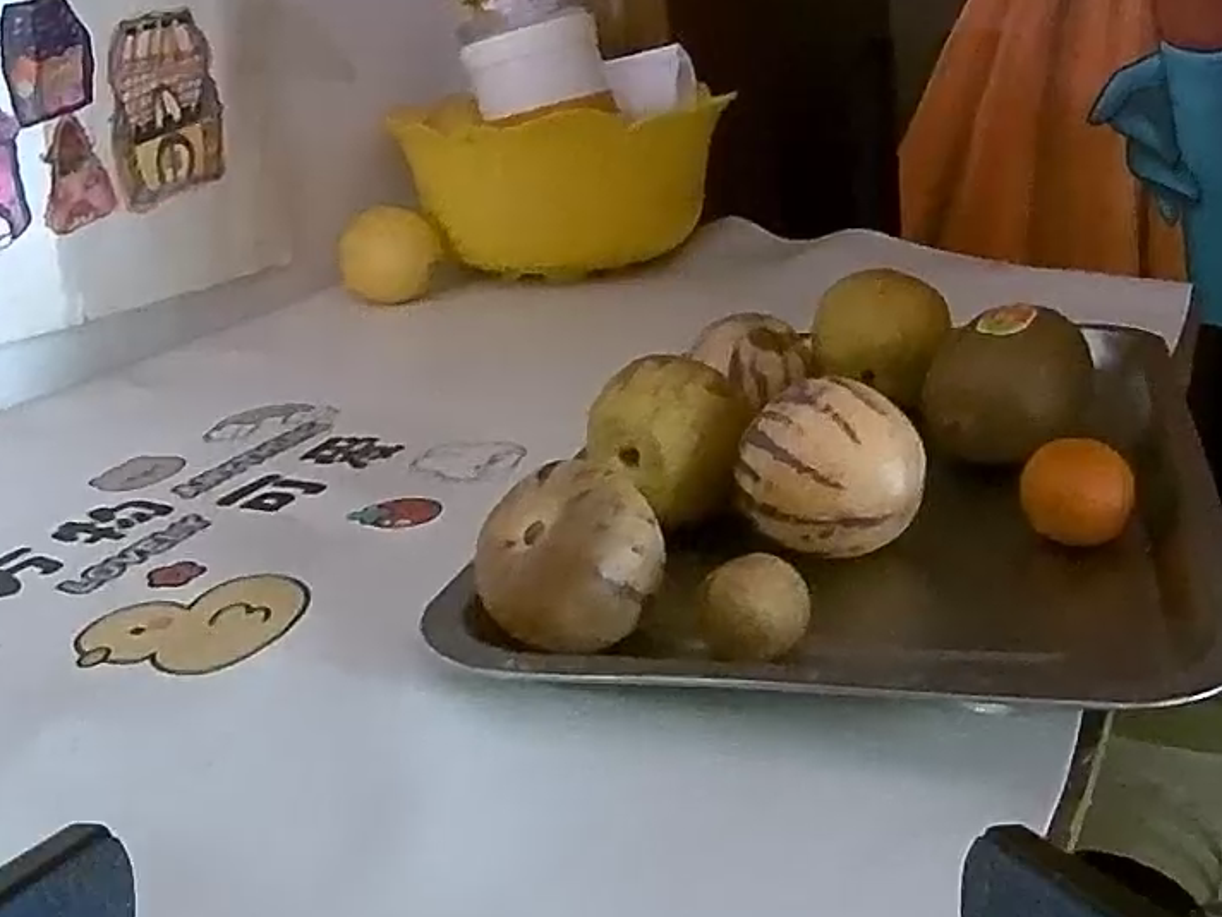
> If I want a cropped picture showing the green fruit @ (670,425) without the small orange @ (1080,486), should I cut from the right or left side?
right
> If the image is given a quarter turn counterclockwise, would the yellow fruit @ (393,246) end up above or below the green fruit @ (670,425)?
below
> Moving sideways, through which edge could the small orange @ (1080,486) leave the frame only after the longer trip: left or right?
left
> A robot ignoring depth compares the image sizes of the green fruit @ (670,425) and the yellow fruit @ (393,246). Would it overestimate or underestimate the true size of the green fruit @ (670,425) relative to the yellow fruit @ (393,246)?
overestimate
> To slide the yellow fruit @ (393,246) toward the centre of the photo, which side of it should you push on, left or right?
left
